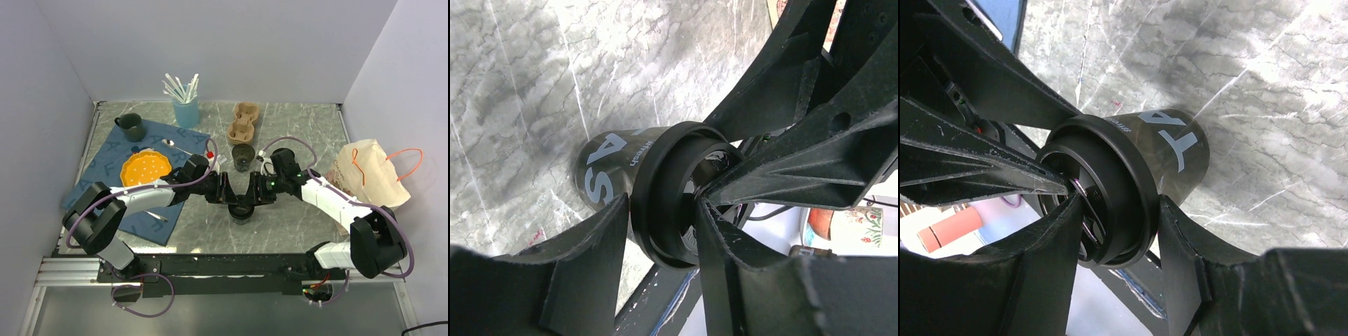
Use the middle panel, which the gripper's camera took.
The z-distance from the camera to the lid at (653,210) is 0.14 m.
